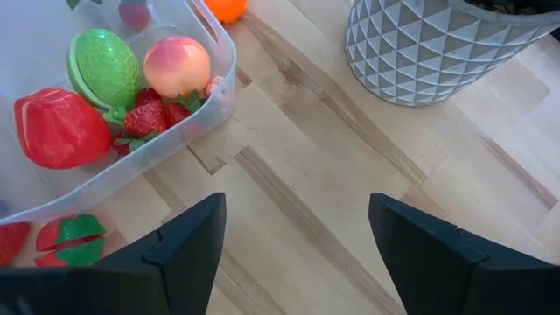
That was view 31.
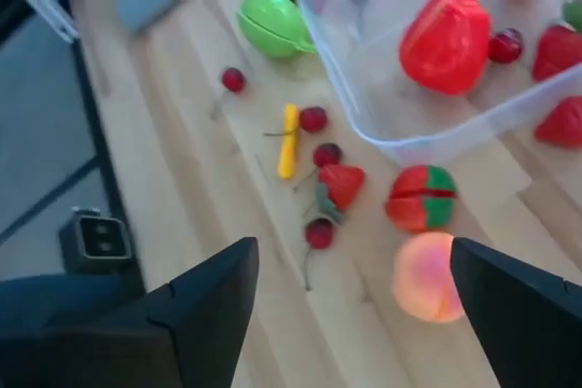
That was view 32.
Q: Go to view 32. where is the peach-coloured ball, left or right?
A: right
